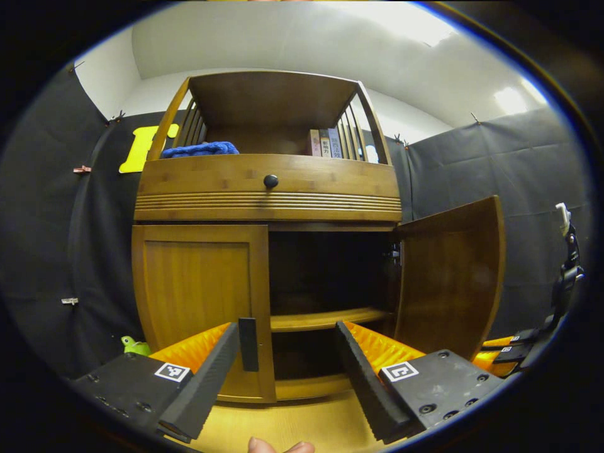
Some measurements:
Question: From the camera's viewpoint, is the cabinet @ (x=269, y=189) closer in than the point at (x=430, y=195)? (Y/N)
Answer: Y.

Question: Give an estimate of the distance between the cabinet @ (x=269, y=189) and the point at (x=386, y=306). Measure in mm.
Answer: About 409 millimetres, straight-line.

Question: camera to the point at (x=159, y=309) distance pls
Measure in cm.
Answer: Somewhere near 30.4 centimetres.

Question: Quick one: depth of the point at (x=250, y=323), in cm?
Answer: The depth is 32.0 centimetres.

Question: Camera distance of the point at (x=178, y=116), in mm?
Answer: I'd say 772 millimetres.

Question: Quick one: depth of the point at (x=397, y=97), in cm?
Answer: Its depth is about 143.6 centimetres.

